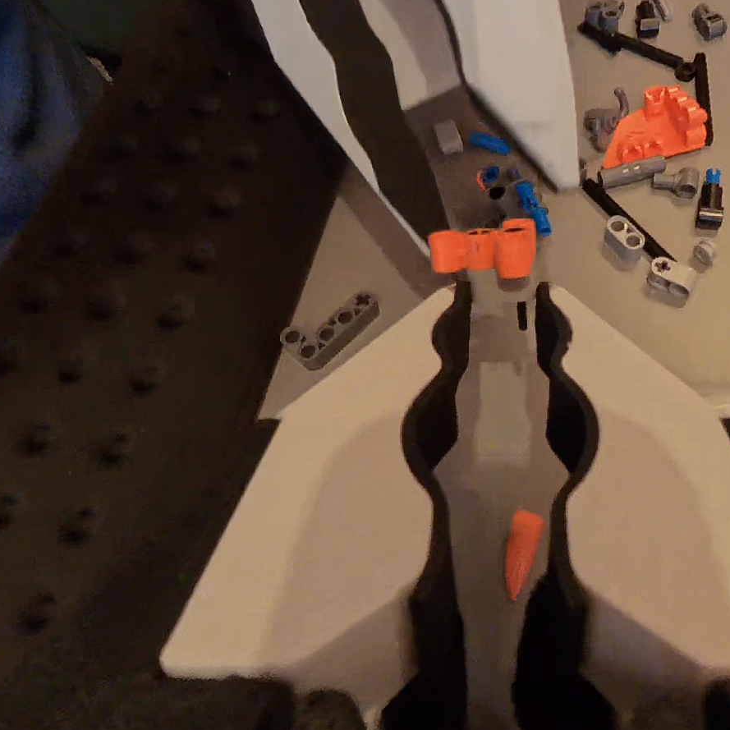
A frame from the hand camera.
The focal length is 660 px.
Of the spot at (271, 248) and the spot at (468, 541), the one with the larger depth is the spot at (271, 248).
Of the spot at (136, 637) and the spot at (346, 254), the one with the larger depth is the spot at (346, 254).
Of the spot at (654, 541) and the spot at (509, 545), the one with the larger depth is the spot at (509, 545).
